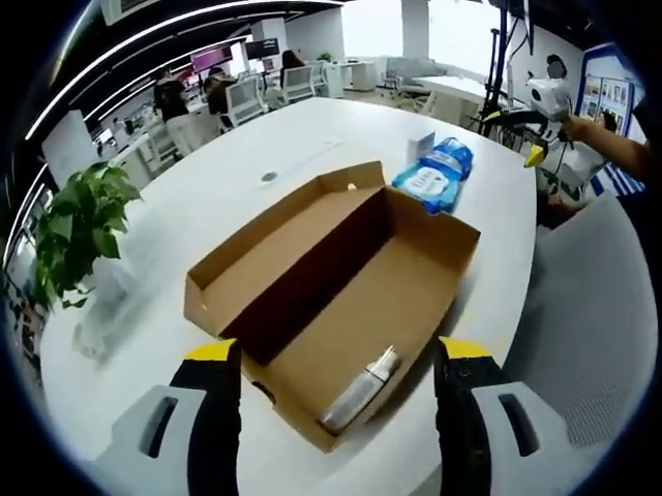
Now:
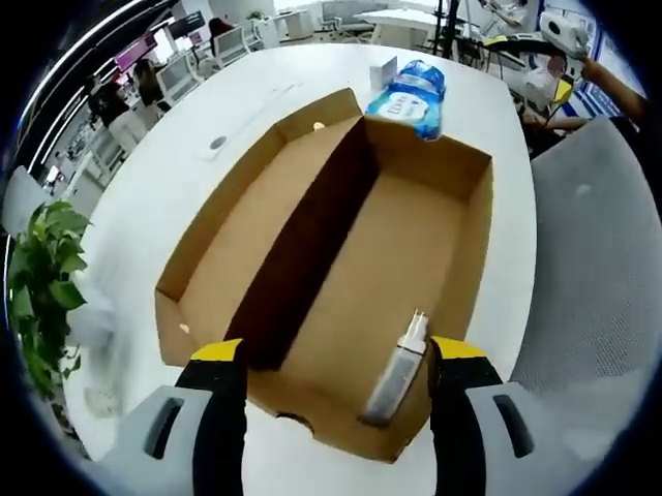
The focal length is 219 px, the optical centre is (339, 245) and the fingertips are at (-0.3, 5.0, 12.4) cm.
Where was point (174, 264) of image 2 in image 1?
[210, 259]
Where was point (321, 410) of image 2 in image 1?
[288, 400]
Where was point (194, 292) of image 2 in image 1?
[220, 286]
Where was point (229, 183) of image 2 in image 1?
[271, 214]
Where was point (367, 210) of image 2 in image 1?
[373, 263]
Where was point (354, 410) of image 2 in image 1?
[315, 415]
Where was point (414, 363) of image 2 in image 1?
[375, 386]
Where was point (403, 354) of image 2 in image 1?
[369, 378]
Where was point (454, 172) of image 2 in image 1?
[448, 243]
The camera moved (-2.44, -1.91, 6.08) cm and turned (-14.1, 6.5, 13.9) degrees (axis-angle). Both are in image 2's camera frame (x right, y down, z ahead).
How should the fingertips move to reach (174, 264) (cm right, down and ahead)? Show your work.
Match in image 1: (210, 259)
Lens distortion: too large to triangulate
Estimated depth ≈ 21.8 cm
Right of the camera ≈ -20.8 cm
Down from the camera ≈ 2.3 cm
Offset = (right, down, depth) − fingertips = (-20.8, 2.3, 21.8) − (-0.3, 5.0, 12.4) = (-20.5, -2.7, 9.4) cm
Between the fingers? no
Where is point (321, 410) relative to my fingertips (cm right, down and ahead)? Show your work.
Match in image 1: (288, 400)
Lens distortion: large, but it mostly cancels out here
Corrected for the turn = (288, 400) rotated by (14.1, -6.5, -13.9) degrees = (299, 342)
Shift in y = 342 − 410 = -68 px
Pixels from centre = 342 − 245 = 97 px
Depth = (focal length × move down − pixels from centre × move ahead) ÷ shift = (219 × (-1.91) − 97 × 6.08) ÷ (-68) = (-418.29 − 589.76) ÷ (-68) = -1008.05 ÷ (-68) = 14.8 cm
Right of the camera ≈ -1.6 cm
Down from the camera ≈ 14.2 cm
Offset = (right, down, depth) − fingertips = (-1.6, 14.2, 14.8) − (-0.3, 5.0, 12.4) = (-1.3, 9.2, 2.4) cm
Between the fingers? no
